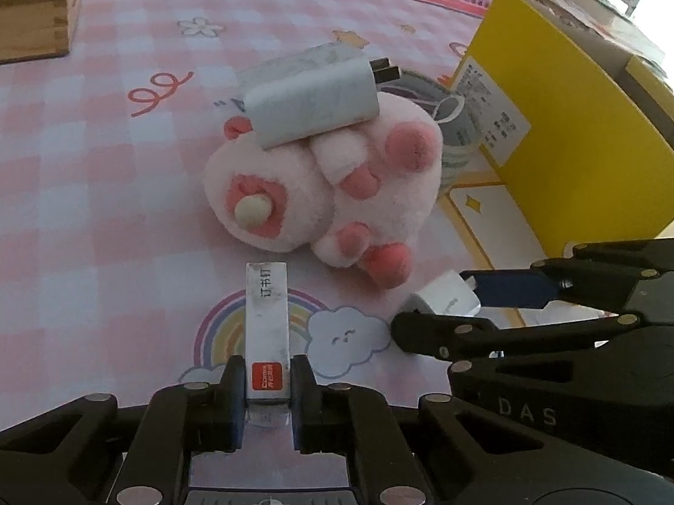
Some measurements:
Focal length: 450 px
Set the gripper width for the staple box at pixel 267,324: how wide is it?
15 mm
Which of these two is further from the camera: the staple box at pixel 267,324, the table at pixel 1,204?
The table
